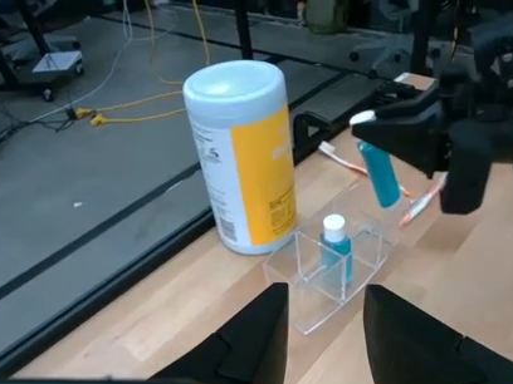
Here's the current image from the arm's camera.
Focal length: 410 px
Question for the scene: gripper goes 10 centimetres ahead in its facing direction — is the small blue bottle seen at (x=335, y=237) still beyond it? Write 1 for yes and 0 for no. 1
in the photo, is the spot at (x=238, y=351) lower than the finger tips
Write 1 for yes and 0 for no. 1.
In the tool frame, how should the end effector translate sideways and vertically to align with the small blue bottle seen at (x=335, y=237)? The sideways and vertical offset from the gripper's axis to the small blue bottle seen at (x=335, y=237) is 39 millimetres to the right and 98 millimetres down.
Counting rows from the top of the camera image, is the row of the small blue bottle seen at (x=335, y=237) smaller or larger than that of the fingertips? The row number is smaller for the small blue bottle seen at (x=335, y=237).
